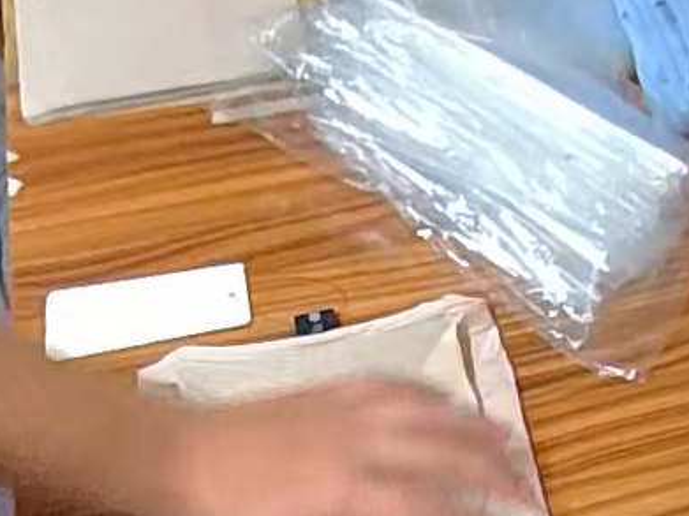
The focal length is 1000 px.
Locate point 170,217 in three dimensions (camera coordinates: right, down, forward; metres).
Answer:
(-0.113, -0.027, 0.669)

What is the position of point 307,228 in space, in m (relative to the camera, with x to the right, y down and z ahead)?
(-0.023, -0.020, 0.657)

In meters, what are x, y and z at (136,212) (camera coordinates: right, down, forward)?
(-0.134, -0.030, 0.670)

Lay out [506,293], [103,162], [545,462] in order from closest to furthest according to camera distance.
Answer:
[545,462] < [506,293] < [103,162]

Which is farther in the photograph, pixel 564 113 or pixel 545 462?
pixel 564 113

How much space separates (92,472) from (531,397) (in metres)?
0.253

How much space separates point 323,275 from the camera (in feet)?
2.087

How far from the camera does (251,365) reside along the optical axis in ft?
1.956

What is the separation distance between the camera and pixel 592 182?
590 millimetres

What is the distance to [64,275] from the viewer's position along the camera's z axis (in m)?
0.651

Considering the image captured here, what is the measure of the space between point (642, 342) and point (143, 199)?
33.6cm

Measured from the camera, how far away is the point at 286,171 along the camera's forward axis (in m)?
0.675

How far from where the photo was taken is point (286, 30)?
2.212 ft

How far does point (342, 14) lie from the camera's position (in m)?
0.668

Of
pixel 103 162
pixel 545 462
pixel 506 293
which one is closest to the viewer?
pixel 545 462

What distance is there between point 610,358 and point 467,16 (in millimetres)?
245

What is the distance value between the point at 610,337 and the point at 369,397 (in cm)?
17.9

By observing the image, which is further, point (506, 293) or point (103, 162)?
point (103, 162)

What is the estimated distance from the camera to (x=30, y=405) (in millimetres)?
444

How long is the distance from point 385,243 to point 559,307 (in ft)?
0.395

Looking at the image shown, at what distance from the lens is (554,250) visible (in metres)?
0.598

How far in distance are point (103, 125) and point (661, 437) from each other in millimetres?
425
